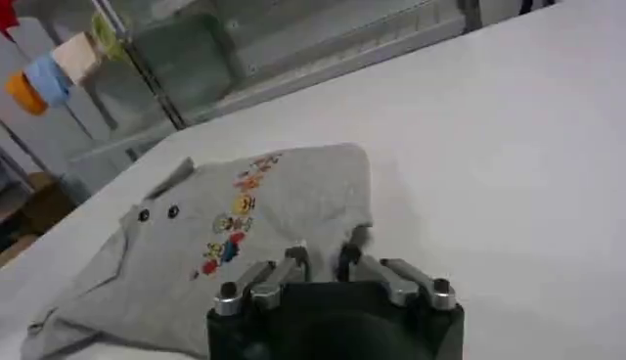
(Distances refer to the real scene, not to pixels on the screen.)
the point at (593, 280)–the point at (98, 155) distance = 1860 millimeters.
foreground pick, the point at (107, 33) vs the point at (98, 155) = The point at (107, 33).
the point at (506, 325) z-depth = 151 millimeters.
